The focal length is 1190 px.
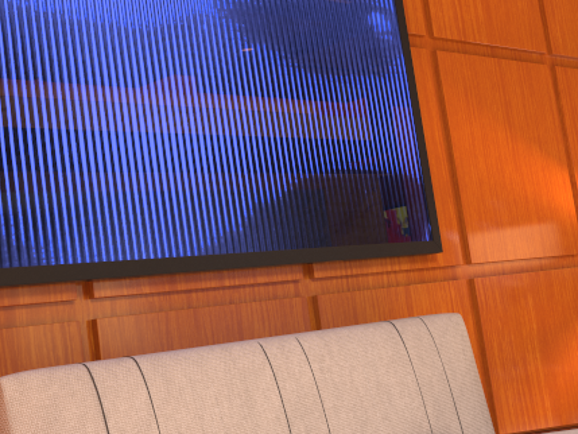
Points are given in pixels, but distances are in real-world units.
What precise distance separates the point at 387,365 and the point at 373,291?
49cm

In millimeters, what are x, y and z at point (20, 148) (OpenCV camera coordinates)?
(-620, -158, 2755)

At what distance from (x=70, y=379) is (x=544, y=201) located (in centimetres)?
245

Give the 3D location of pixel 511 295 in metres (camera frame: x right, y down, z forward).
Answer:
(0.78, 0.27, 4.21)

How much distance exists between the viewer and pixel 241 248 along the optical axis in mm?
3219

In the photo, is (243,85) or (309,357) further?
(243,85)

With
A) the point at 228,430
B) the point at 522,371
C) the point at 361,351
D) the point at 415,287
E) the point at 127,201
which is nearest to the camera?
the point at 228,430

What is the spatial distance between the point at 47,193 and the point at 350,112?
1180 millimetres

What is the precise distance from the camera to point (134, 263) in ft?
9.63

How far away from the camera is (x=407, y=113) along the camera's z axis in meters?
3.87

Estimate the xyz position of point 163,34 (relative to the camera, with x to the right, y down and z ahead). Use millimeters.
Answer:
(-332, -484, 3141)

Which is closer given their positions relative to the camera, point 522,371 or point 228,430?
point 228,430

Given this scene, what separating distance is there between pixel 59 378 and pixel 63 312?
37cm

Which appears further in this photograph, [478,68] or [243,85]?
[478,68]

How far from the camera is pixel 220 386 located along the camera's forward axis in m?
2.78

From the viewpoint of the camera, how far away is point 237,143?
3.28 m

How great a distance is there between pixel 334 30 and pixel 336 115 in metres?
0.28

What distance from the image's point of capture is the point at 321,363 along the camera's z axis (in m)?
3.04

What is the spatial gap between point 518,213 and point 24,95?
2.14 metres

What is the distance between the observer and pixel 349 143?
11.9 feet

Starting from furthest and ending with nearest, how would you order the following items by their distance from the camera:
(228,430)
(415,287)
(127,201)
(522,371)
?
(522,371), (415,287), (127,201), (228,430)

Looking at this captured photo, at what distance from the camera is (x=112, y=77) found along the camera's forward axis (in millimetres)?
2990

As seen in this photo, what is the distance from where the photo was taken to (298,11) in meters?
3.56
